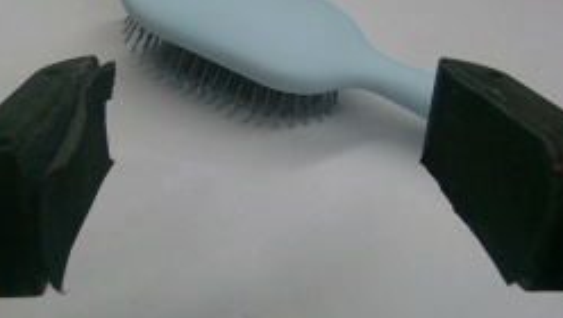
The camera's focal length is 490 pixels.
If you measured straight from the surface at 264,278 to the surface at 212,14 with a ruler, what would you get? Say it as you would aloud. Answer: four inches
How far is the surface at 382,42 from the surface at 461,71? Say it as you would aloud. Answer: eight inches
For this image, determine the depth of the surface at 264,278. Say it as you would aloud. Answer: seven inches
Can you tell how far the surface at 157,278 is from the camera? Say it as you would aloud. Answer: seven inches
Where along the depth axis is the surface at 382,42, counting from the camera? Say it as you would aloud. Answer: eleven inches
